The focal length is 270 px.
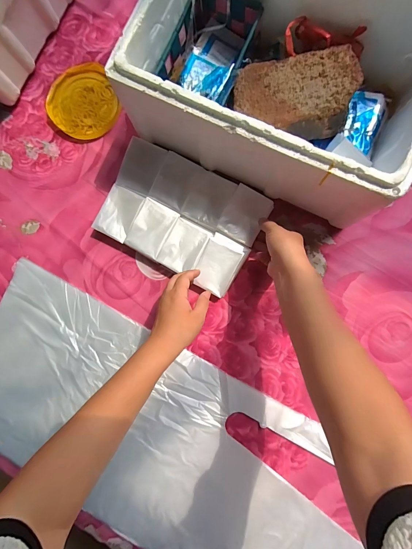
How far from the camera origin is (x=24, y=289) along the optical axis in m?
0.484

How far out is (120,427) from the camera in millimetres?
297

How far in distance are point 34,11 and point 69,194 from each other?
29.7 cm

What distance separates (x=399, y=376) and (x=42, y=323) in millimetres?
602

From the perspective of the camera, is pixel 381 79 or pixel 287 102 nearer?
pixel 287 102

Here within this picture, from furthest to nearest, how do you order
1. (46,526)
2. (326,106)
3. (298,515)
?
(298,515) > (326,106) > (46,526)

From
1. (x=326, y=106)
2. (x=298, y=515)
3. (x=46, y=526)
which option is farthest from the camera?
(x=298, y=515)

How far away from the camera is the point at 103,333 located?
0.475 metres

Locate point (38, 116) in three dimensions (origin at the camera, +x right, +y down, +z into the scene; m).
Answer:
(-0.306, -0.290, 0.498)

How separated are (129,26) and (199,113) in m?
0.138

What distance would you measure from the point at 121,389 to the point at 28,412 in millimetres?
286

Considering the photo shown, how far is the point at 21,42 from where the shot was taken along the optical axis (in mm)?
454

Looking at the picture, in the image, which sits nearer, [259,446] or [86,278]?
[259,446]

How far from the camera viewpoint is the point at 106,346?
0.471 meters

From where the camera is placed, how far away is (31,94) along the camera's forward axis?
0.497m

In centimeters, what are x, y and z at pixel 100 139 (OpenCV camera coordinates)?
(-19.1, -24.4, 49.2)

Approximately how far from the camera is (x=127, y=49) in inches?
13.12

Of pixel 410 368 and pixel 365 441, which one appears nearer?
pixel 365 441

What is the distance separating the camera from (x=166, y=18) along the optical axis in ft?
1.211

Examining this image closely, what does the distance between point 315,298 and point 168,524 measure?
0.438m

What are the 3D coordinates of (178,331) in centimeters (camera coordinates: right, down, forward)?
(-3.5, 7.2, 34.2)

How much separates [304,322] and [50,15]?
0.657 meters

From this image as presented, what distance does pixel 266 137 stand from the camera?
0.321 m
